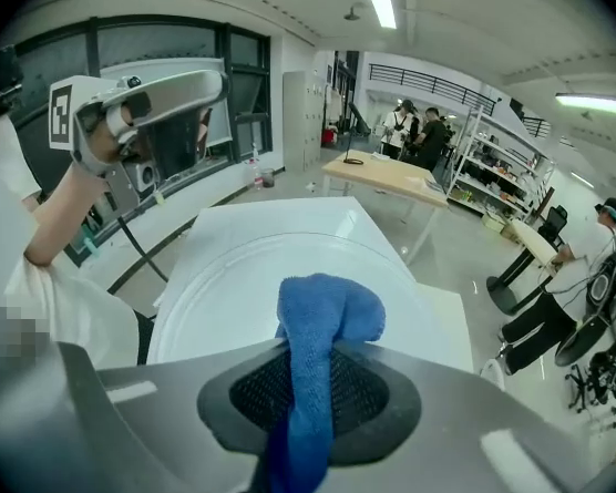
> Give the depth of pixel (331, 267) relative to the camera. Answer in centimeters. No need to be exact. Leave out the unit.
19
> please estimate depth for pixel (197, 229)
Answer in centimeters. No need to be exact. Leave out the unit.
24
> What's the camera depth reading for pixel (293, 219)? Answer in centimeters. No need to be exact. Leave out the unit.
26
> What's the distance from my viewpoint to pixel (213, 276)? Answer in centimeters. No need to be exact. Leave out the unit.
17
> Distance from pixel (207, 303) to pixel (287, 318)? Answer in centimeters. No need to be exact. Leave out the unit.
11
